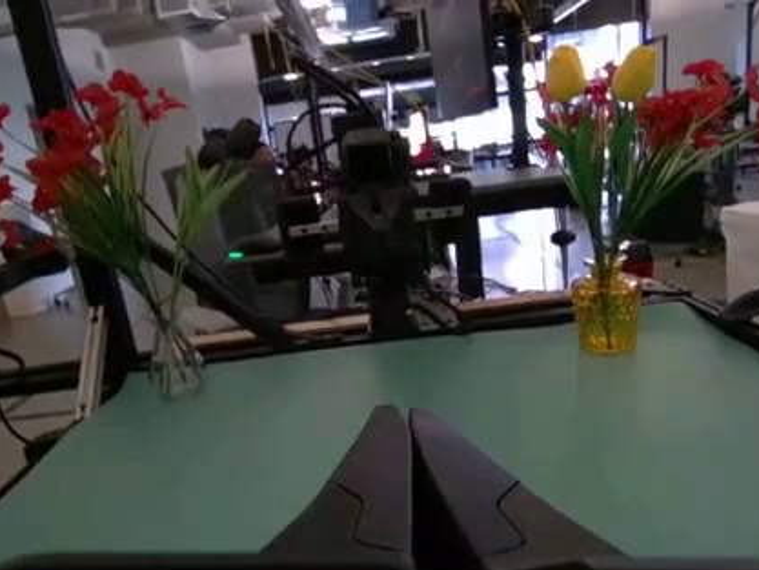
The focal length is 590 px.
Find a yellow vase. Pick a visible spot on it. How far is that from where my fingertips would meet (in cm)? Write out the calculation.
Where the fingertips would meet: at (408, 430), depth ≈ 10.9 cm
Yellow vase: at (607, 299), depth ≈ 63.3 cm
Ahead = object depth − fingertip depth = 63.3 − 10.9 = 52.4 cm
Right of the fingertips ≈ 26.3 cm
Down from the fingertips ≈ -5.1 cm
Straight-line distance = √(ahead² + right² + down²) = √(52.4² + 26.3² + (-5.1)²) = 58.9 cm
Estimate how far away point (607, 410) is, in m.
0.516
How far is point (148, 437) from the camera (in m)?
0.595
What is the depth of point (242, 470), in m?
0.507
